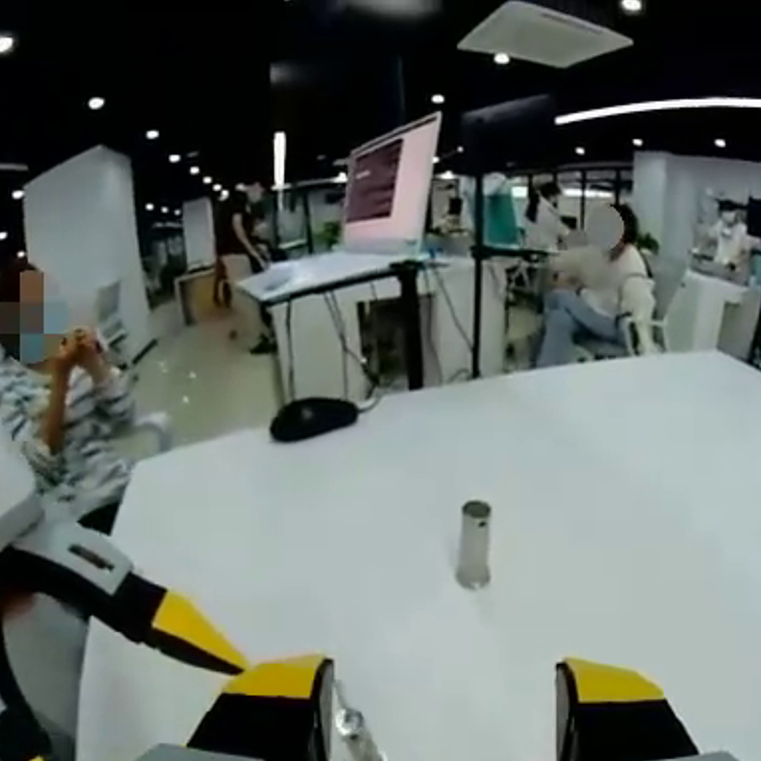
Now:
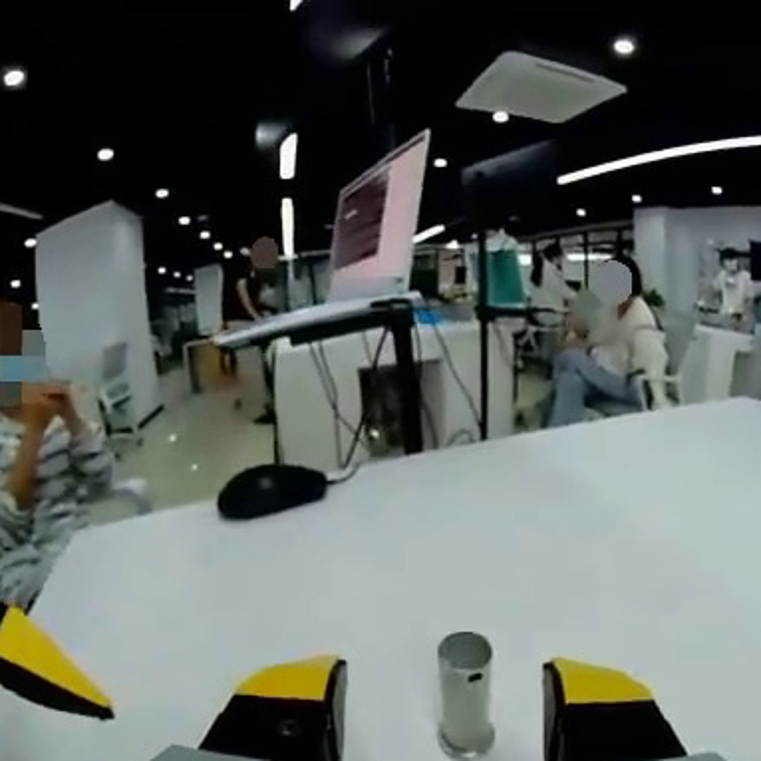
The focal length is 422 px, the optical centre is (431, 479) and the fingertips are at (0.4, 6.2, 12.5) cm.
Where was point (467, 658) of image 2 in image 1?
[480, 515]
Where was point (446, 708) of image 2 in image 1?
[462, 552]
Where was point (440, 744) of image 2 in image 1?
[456, 581]
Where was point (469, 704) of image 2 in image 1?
[478, 544]
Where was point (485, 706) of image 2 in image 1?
[486, 550]
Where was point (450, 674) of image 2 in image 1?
[467, 524]
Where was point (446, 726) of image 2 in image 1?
[461, 567]
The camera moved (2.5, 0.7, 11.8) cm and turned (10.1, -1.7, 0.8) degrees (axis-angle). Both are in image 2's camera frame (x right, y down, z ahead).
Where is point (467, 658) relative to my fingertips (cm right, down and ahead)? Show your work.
Same point in image 1: (480, 515)
Lens distortion: too large to triangulate
Depth by eye ≈ 13.4 cm
Right of the camera ≈ 1.2 cm
Down from the camera ≈ 6.1 cm
Offset = (right, down, depth) - fingertips = (1.2, 6.1, 13.4) - (0.4, 6.2, 12.5) = (0.8, -0.1, 0.9) cm
Is that point where the fingertips would close? maybe
